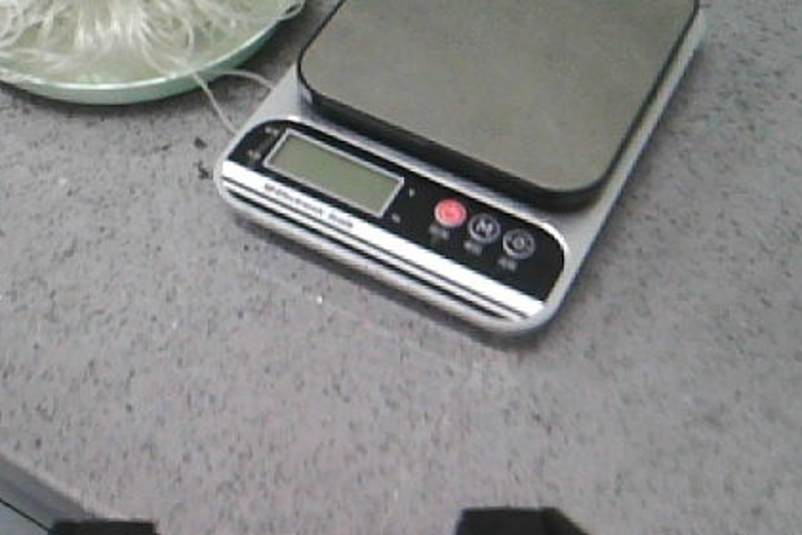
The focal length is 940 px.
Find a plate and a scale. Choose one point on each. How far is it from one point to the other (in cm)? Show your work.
Plate: pixel (90, 94), depth ≈ 41.1 cm
Scale: pixel (458, 126), depth ≈ 37.4 cm
Gap across the image ≈ 15.5 cm
Depth gap = 41.1 − 37.4 = 3.7 cm
Straight-line distance = √(gap across the image² + depth gap²) = √(15.5² + 3.7²) = 15.9 cm
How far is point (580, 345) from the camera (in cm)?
36.4
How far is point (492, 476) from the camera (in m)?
0.337
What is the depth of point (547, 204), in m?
0.366
